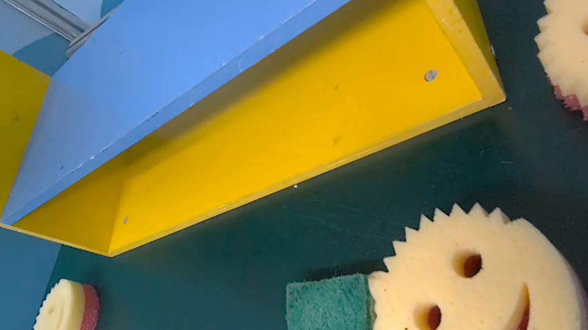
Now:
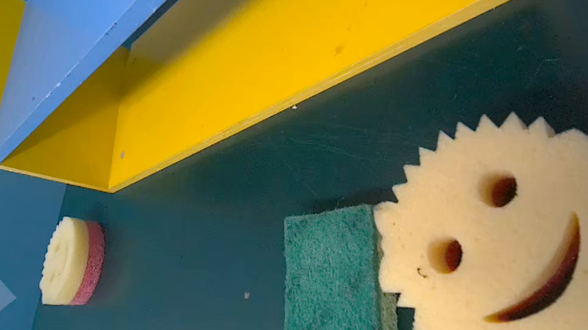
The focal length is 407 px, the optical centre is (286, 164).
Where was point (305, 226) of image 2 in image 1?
[305, 292]
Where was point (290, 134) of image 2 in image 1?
[291, 210]
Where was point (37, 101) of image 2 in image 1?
[65, 170]
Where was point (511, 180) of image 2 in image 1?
[477, 256]
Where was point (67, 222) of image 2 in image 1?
[64, 284]
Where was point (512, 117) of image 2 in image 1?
[477, 206]
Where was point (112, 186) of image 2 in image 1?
[112, 250]
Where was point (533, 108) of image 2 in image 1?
[492, 200]
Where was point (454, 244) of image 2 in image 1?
[435, 307]
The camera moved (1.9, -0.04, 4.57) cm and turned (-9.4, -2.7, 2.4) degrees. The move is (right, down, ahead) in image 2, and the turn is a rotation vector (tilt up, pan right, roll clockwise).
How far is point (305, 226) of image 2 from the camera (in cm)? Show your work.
Same point in image 1: (305, 292)
Lens distortion: small, but non-square pixels can throw off triangulation
Estimated depth ≈ 26.4 cm
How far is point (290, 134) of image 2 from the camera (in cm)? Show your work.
Same point in image 1: (291, 210)
Lens distortion: small
Corrected for the turn = (291, 210) rotated by (9.4, 2.7, -2.4) degrees = (311, 142)
Parallax in x = 311 − 290 = 21 px
Pixels from centre = 311 − 286 = 25 px
Depth = (focal length × move right − pixels from centre × move ahead) / parallax = (407 × 1.9 − 25 × 4.57) / 21 = (773.3 − 114.25) / 21 = 659.05 / 21 = 31.4 cm
